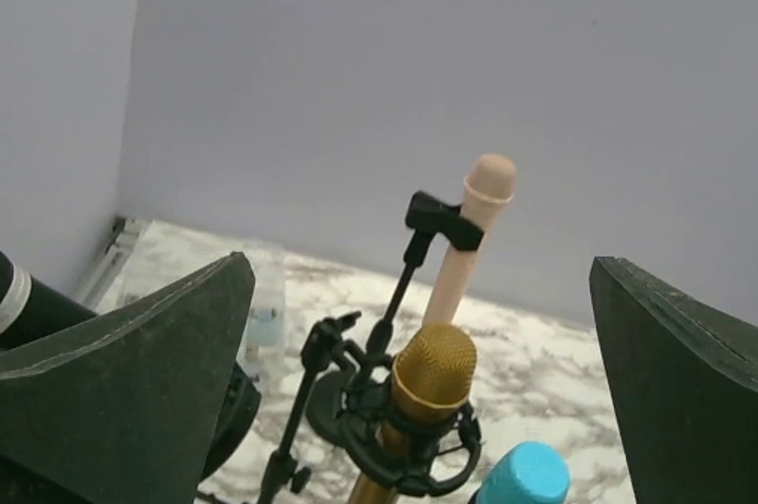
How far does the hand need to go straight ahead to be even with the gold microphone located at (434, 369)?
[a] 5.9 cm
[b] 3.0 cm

a

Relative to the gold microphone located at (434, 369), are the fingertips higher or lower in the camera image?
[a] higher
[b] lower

a

